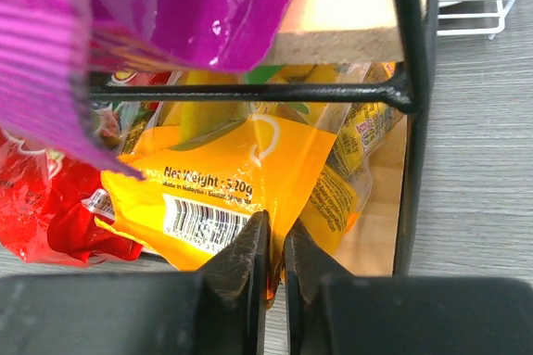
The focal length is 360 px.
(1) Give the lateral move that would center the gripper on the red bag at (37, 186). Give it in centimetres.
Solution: left: 14.0 centimetres
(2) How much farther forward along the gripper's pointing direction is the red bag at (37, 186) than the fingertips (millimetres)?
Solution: 49 millimetres
